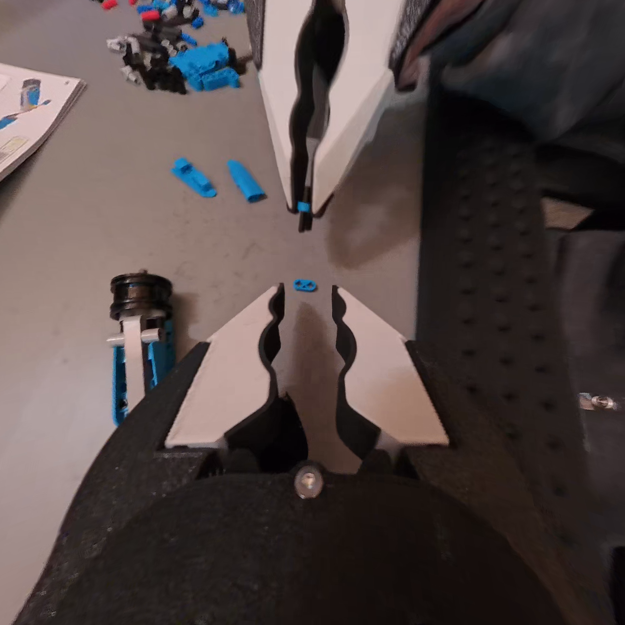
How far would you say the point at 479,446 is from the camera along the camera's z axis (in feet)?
0.203

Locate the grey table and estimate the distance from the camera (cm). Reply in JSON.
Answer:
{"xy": [101, 236], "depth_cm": 17.9}

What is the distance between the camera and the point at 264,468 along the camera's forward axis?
144mm

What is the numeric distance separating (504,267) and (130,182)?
0.927ft

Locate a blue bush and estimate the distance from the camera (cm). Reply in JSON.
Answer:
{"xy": [304, 206], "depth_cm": 13.6}

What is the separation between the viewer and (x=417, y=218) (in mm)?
222

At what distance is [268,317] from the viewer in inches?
4.14

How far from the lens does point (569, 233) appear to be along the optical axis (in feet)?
0.698

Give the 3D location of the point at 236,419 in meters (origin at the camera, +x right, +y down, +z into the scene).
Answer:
(-0.020, 0.027, 0.067)

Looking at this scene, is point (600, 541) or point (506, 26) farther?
point (506, 26)

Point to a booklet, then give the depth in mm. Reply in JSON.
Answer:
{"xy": [30, 111], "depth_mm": 203}

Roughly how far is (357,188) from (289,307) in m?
0.125

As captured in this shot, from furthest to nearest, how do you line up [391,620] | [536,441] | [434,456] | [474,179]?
[474,179], [536,441], [434,456], [391,620]

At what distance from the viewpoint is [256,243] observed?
0.193 metres

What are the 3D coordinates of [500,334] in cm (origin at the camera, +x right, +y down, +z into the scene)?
(12.1, 1.4, 16.9)

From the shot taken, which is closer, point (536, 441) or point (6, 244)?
point (536, 441)

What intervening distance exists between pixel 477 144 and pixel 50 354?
35.5cm

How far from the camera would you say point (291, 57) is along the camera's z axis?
11.7cm

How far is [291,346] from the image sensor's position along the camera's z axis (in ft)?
0.557

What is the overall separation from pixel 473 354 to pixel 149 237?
0.228 meters
